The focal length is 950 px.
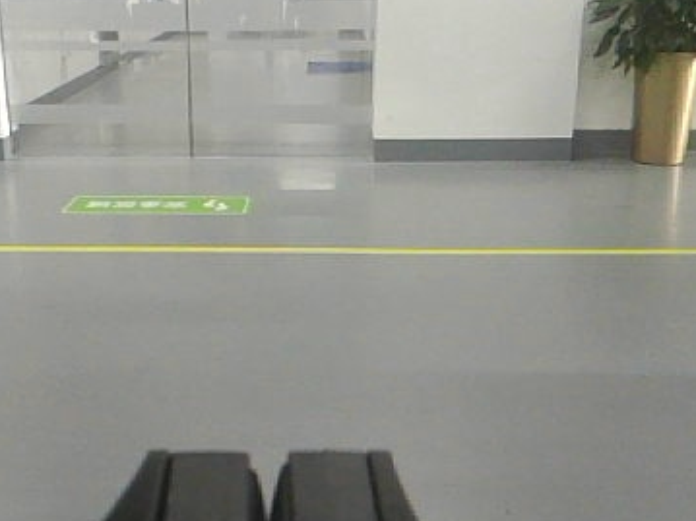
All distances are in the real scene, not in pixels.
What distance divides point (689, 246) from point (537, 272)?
0.602m

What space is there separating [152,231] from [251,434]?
155.1 centimetres

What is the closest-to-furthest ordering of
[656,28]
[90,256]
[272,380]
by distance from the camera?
[272,380] < [90,256] < [656,28]

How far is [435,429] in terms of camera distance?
6.766ft

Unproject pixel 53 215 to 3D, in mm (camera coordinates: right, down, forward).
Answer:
(-1121, -170, 3586)

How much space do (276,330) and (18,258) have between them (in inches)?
41.50

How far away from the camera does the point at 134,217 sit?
140.55 inches

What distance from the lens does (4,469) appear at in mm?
1848

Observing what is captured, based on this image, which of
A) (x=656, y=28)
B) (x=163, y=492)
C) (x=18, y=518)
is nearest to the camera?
(x=163, y=492)

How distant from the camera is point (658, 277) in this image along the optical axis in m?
3.016

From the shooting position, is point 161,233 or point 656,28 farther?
point 656,28

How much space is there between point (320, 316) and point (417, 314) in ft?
0.875

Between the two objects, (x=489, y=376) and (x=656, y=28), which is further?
(x=656, y=28)

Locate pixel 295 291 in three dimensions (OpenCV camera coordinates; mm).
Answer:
(-154, 92, 2841)

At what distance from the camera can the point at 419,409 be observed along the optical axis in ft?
7.019

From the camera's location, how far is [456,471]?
190.8 centimetres

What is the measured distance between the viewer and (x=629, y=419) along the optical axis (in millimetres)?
2141

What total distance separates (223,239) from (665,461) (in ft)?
5.842

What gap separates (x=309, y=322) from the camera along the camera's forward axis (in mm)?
2604

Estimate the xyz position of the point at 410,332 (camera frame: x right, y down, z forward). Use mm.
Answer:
(161, 188, 2559)

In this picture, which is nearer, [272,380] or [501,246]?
[272,380]

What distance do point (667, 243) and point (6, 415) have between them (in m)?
2.252

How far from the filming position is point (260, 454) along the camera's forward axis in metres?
1.959
